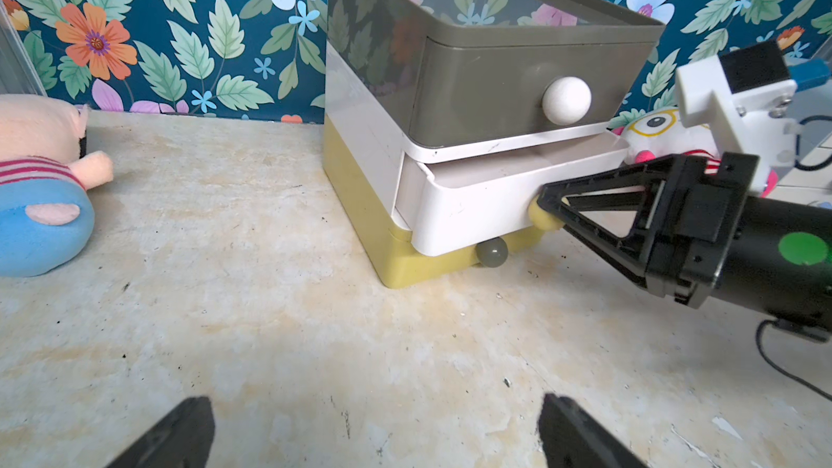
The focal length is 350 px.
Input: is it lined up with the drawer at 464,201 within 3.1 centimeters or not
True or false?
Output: false
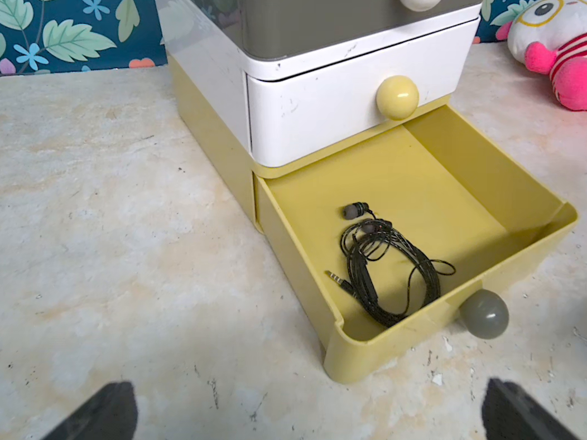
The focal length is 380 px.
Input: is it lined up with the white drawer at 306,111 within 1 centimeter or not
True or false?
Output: false
